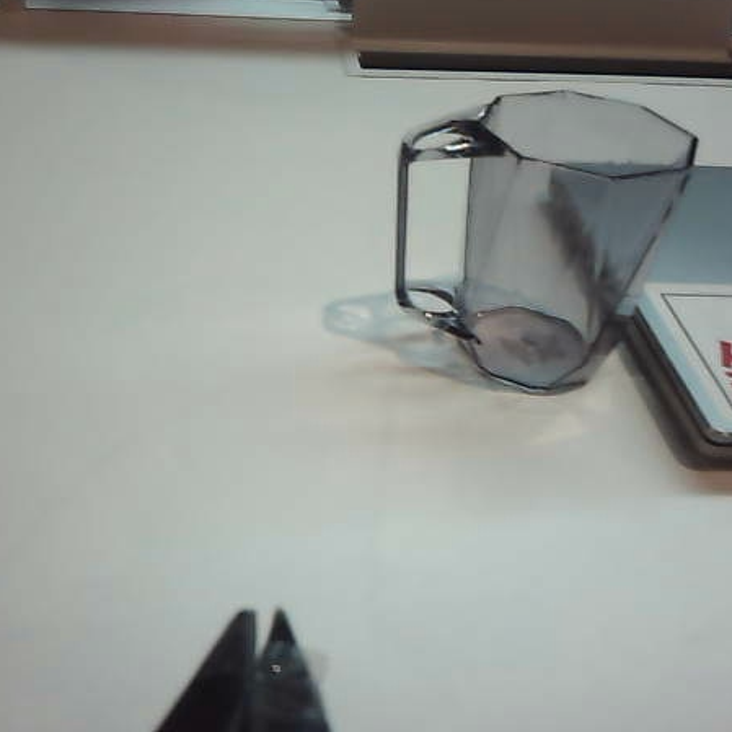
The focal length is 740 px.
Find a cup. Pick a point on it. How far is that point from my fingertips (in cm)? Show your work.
Where the fingertips would meet: at (262, 639), depth ≈ 9.5 cm
Cup: at (550, 242), depth ≈ 26.6 cm
Forward = object depth - fingertip depth = 26.6 - 9.5 = 17.1 cm
Right of the fingertips ≈ 8.6 cm
Down from the fingertips ≈ -7.4 cm
Straight-line distance = √(forward² + right² + down²) = √(17.1² + 8.6² + (-7.4)²) = 20.5 cm
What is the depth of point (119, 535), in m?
0.247
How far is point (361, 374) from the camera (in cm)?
31.7
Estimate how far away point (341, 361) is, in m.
0.323
